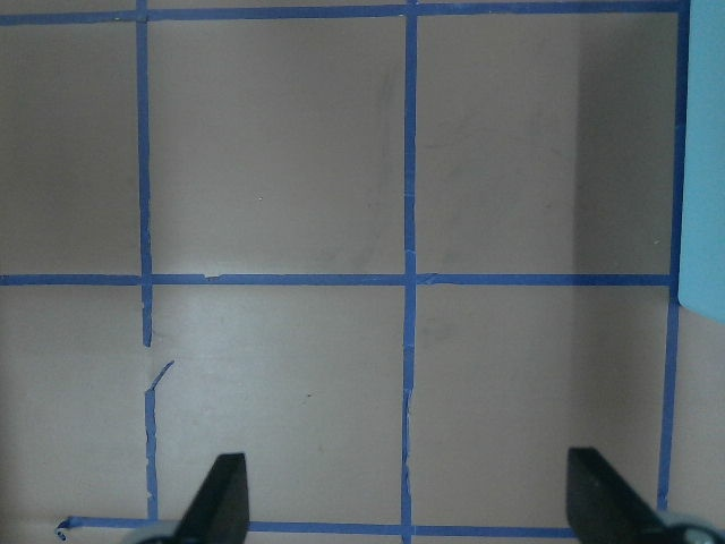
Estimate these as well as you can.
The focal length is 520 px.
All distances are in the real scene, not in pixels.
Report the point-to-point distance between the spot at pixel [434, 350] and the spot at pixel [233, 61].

12.6 in

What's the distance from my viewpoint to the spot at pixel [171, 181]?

19.0 in

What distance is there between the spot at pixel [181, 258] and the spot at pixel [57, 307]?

5.1 in

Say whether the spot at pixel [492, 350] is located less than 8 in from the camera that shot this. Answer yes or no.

no

